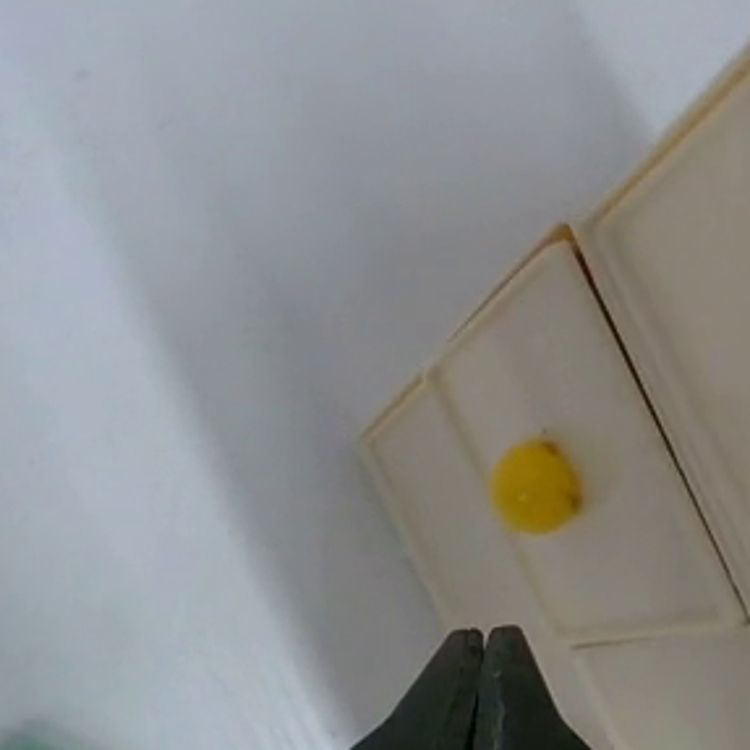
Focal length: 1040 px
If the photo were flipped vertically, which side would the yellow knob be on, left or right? right
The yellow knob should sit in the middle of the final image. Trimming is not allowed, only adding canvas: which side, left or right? right
